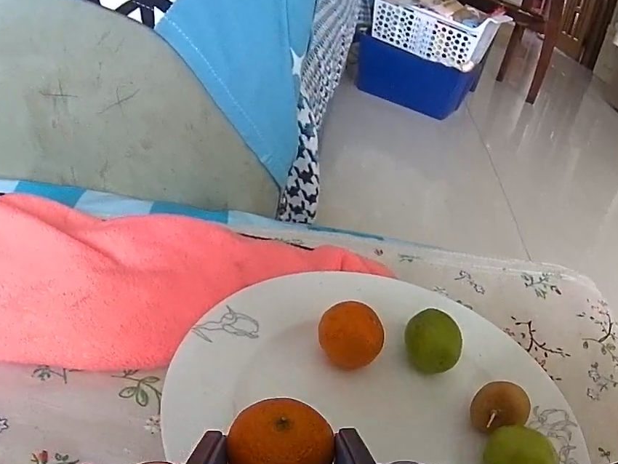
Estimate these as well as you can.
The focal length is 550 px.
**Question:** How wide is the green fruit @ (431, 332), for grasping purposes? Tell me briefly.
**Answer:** I'd estimate 3.0 cm.

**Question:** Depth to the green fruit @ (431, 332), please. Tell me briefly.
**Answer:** It's roughly 26.9 cm from the lens.

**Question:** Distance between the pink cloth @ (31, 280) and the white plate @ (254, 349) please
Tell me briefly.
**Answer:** Around 11.9 cm, point to point.

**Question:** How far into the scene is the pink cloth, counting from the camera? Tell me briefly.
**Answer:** It's roughly 25.4 cm from the lens.

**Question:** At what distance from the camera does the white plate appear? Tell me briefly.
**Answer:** About 26.3 cm from the camera.

